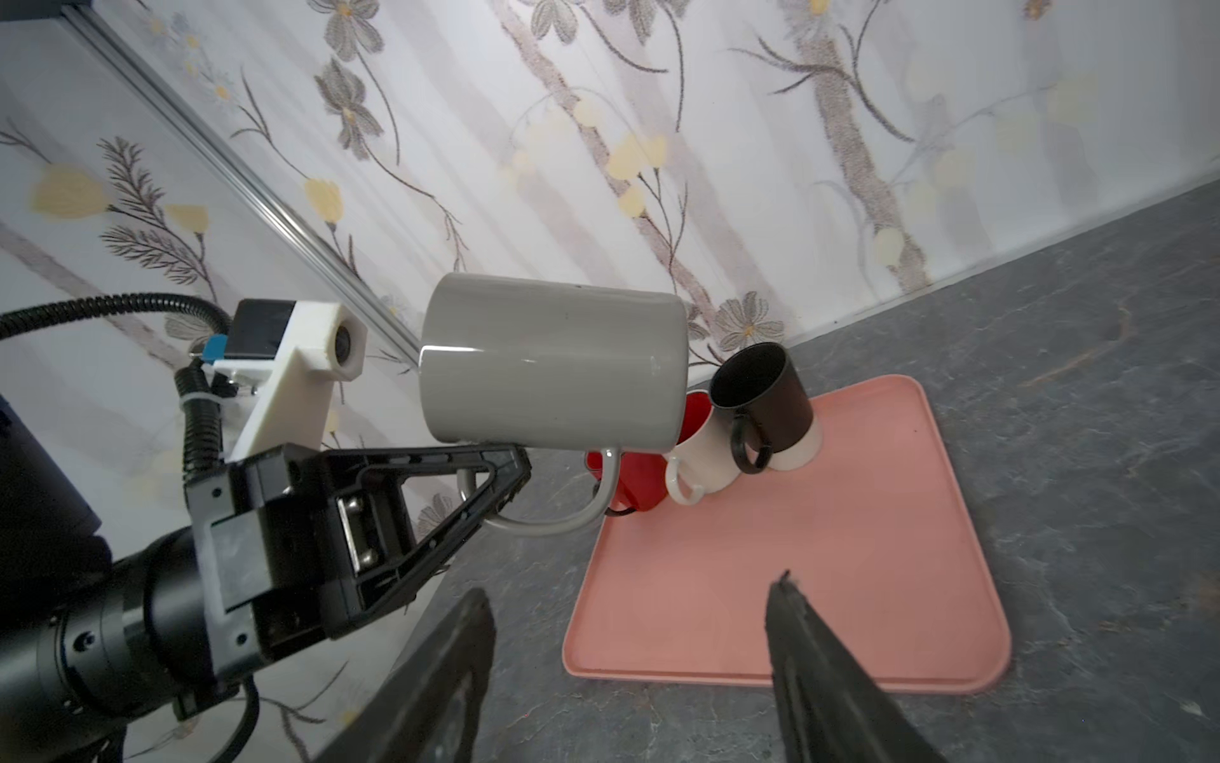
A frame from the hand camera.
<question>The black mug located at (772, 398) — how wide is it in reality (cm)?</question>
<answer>7.1 cm.</answer>
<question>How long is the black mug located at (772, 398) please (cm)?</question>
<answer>10.8 cm.</answer>
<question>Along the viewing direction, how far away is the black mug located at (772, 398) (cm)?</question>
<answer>39.5 cm.</answer>
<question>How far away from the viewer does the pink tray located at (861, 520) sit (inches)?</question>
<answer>14.2 in.</answer>
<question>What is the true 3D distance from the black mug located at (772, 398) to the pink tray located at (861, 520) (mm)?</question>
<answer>117 mm.</answer>
